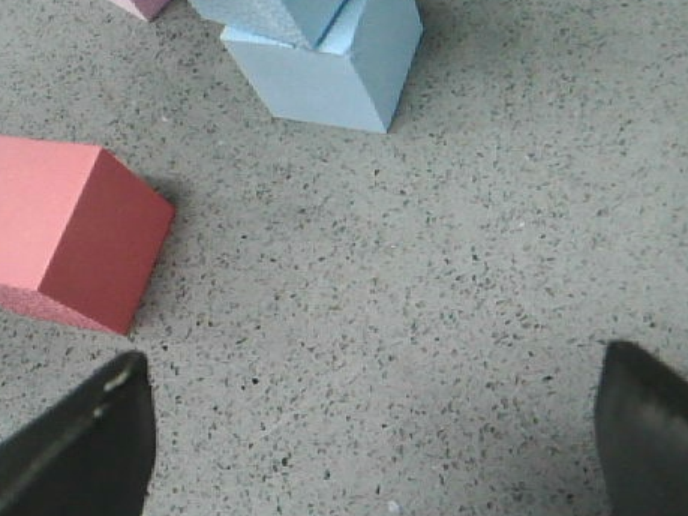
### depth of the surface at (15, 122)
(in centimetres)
40.1 centimeters

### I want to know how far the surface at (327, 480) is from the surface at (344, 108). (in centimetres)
15.2 centimeters

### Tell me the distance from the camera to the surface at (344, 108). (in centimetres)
32.1 centimeters

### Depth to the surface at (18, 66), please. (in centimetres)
41.8 centimeters

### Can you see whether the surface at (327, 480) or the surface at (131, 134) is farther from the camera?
The surface at (131, 134)

